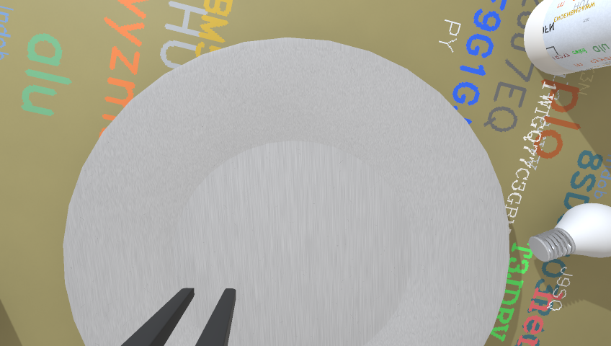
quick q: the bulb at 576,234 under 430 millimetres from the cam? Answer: Yes
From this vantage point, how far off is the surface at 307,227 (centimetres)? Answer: 20.4 centimetres from the camera.
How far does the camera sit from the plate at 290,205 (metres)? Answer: It's about 0.201 metres away.
